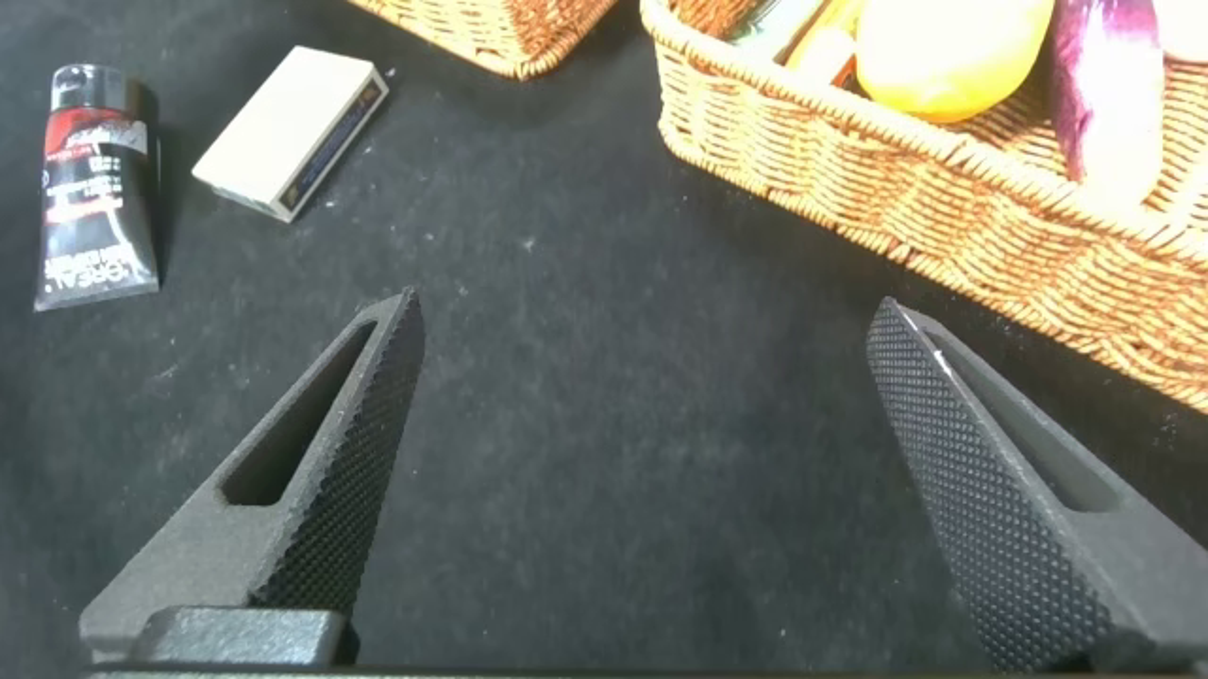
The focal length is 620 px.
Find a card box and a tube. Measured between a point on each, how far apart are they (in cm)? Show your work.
Card box: at (295, 127), depth ≈ 31.5 cm
Tube: at (91, 191), depth ≈ 31.4 cm
Gap across the image ≈ 11.1 cm
Depth gap = 31.5 − 31.4 = 0.1 cm
Total distance = √(gap across the image² + depth gap²) = √(11.1² + 0.1²) = 11.1 cm
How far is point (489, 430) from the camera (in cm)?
24.6
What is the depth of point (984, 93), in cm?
22.6
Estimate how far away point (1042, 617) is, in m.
0.076
